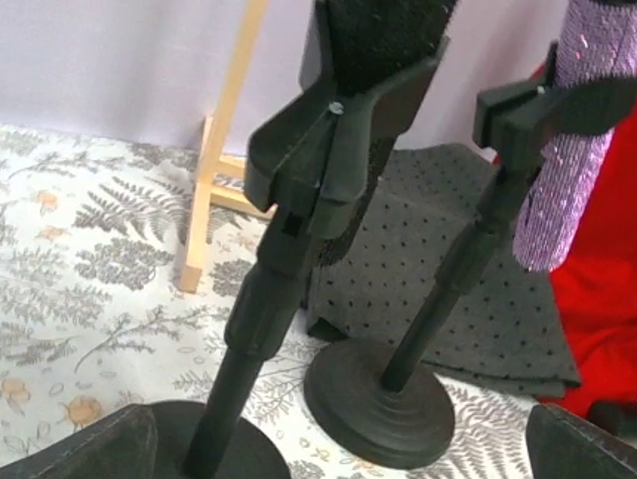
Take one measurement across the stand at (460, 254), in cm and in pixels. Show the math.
Real size ≈ 23.7 cm
Edges: (354, 452), (554, 83)
Size in the image = √((554 - 354)² + (452 - 83)²) = 420 px
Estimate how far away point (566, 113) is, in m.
0.313
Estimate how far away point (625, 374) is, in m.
0.589
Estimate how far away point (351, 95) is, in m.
0.195
